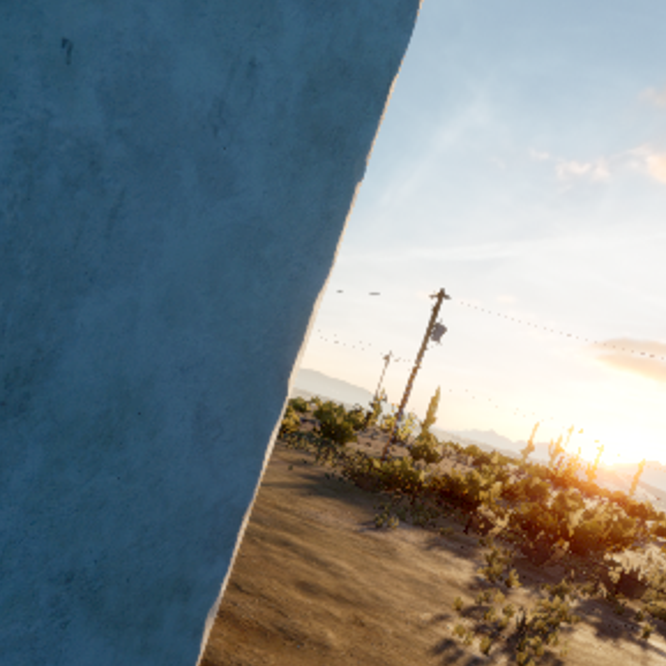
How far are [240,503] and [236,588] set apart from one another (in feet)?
29.2

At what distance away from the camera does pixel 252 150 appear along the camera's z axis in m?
2.01

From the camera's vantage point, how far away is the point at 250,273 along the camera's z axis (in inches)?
81.3

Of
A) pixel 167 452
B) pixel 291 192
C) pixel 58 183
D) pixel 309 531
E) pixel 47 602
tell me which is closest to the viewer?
pixel 58 183

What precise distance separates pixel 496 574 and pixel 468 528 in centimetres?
881

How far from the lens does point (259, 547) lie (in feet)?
44.5

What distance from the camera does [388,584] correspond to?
1432 cm

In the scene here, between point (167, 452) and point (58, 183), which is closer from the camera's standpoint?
point (58, 183)

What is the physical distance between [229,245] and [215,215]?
90mm

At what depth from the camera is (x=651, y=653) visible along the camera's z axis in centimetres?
1653

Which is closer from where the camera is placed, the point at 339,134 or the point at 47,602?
the point at 47,602

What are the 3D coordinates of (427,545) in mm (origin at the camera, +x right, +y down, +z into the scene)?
(2508, 6037, 20781)

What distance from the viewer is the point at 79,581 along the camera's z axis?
1.81 meters

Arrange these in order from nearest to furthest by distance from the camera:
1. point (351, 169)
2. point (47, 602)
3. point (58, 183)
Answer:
point (58, 183) < point (47, 602) < point (351, 169)

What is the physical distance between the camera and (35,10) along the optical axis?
1.56 m

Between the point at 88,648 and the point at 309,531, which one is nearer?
the point at 88,648

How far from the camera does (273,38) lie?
6.57 feet

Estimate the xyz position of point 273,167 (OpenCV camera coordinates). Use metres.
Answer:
(-0.18, -0.43, 2.07)

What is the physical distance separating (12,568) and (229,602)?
8621 millimetres

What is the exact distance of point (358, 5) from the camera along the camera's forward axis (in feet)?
7.20

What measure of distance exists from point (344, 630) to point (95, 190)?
9.82 metres

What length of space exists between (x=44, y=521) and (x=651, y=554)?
46931 millimetres

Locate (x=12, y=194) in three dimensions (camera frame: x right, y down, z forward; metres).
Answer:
(-0.70, -0.30, 1.56)
